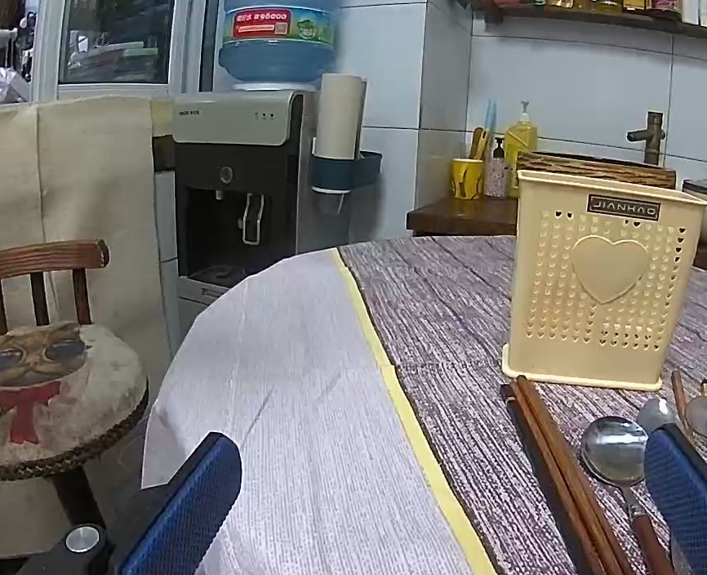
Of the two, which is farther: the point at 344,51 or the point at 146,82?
the point at 344,51

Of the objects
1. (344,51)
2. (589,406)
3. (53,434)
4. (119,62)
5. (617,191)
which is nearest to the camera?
(617,191)

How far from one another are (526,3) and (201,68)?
86.3cm

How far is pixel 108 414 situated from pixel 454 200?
3.159 ft

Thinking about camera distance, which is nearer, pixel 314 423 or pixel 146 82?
pixel 314 423

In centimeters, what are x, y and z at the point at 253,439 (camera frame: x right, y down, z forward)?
(-6.3, 9.1, 29.1)

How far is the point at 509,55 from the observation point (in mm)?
1275

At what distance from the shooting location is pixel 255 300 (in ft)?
1.685

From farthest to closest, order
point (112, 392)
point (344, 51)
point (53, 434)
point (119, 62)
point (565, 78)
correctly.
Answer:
point (565, 78), point (344, 51), point (119, 62), point (112, 392), point (53, 434)

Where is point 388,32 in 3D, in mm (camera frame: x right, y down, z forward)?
(60, -574, 1027)

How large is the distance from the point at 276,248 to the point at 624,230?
77.0 centimetres

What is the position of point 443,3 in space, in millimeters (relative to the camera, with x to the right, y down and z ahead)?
(193, -686, 1058)

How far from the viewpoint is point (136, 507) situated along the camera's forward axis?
8.1 cm

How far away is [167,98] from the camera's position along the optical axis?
3.309 ft

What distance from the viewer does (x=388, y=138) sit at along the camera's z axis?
1.099 m

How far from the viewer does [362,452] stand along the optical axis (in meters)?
0.280

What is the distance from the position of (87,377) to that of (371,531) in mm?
474

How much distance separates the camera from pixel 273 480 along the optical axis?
25.5 cm

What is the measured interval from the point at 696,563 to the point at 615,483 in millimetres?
195

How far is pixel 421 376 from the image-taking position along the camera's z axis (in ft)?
1.208

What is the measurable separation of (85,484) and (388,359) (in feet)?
1.666

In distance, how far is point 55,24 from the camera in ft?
2.351

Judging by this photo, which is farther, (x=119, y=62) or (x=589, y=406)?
(x=119, y=62)
